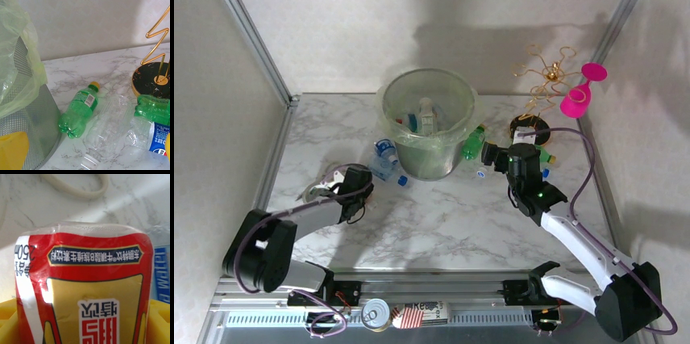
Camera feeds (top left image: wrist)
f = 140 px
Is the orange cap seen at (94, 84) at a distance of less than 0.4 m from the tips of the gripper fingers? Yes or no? yes
